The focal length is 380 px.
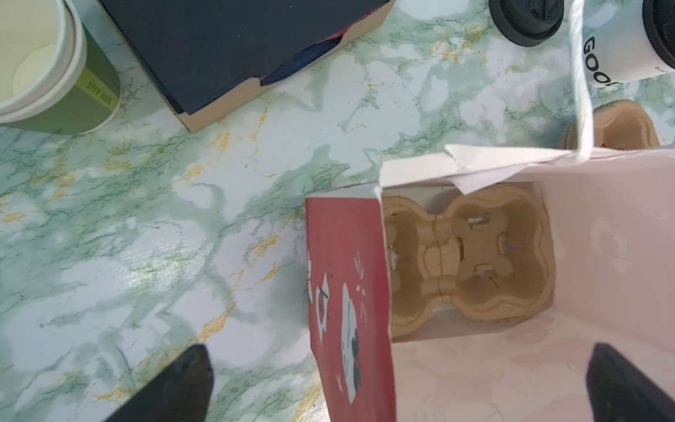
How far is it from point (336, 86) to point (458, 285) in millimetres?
210

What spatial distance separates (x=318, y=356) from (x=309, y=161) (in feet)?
0.528

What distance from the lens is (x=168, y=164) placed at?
13.45 inches

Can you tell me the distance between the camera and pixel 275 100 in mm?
356

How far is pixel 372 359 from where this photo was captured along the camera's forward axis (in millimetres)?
130

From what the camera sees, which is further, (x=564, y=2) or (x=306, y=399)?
(x=564, y=2)

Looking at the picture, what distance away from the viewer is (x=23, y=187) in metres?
0.325

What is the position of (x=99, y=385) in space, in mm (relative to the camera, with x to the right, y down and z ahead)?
(-172, 116, 336)

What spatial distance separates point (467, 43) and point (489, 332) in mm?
276

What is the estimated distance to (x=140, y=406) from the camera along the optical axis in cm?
8.5

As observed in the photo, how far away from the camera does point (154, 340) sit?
342mm

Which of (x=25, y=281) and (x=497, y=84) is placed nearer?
(x=25, y=281)

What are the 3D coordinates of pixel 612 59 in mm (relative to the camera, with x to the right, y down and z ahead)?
(298, -151, 362)

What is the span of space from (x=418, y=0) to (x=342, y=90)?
13.0cm

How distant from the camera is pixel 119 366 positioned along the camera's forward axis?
0.338 meters

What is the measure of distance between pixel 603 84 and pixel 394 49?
26.6 cm

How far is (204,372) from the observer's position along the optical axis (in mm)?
107

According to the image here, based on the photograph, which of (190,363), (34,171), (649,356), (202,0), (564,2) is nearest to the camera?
(190,363)

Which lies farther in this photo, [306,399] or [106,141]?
[306,399]

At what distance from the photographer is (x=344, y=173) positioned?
368 mm

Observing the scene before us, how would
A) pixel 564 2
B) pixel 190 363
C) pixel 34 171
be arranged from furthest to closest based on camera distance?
pixel 564 2 → pixel 34 171 → pixel 190 363

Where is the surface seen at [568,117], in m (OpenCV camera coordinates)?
(0.274, -0.102, 0.413)

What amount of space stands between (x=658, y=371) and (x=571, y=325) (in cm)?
8.7
